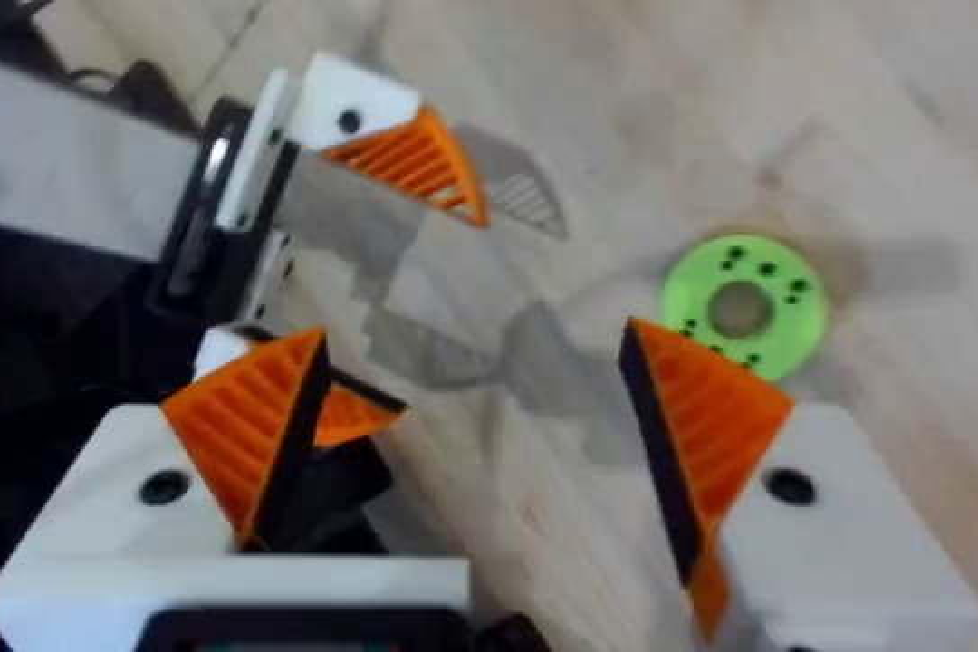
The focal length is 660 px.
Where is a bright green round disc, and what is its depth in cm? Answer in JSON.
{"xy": [743, 297], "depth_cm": 39.8}
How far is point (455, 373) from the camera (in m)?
0.467
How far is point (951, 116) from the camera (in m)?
0.361
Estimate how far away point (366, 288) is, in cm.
48.1
